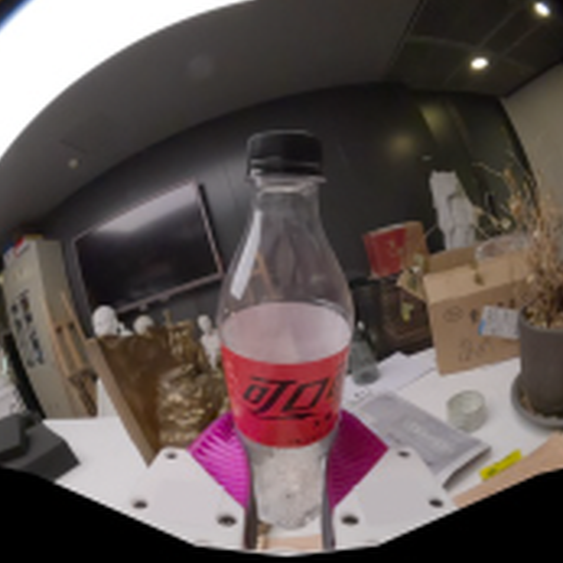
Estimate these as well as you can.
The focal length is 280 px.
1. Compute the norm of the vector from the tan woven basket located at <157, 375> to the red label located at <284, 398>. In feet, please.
approx. 2 feet
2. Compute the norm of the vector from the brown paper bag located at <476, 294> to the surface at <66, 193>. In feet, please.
approx. 12 feet
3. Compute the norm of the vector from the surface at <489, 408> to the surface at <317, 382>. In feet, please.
approx. 2 feet
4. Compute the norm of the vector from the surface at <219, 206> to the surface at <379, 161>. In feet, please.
approx. 5 feet
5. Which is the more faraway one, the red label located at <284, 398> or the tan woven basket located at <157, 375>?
the tan woven basket
